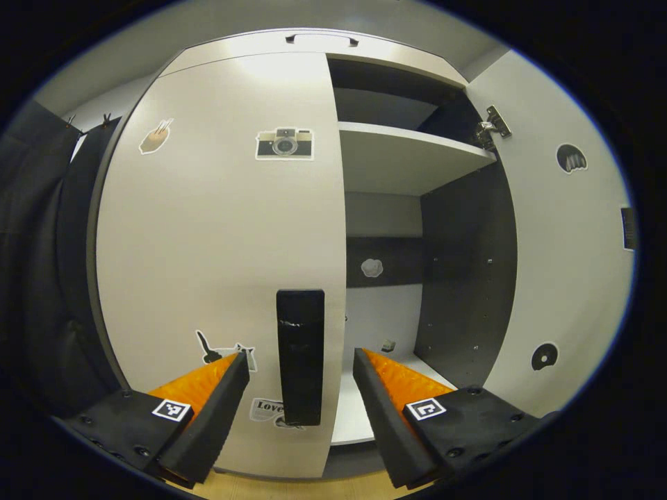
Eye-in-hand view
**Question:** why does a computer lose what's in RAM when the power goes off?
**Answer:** Ordinary RAM is volatile, meaning it needs constant power to hold its data.

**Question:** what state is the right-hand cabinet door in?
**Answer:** It's swung open, so you can see the inside of the cabinet.

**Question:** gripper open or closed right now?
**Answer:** It's open, with a clear gap between the two fingers.

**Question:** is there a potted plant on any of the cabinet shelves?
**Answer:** No, there's no potted plant in the cabinet.

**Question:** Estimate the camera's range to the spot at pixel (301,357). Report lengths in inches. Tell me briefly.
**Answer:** 4.8 in or so.

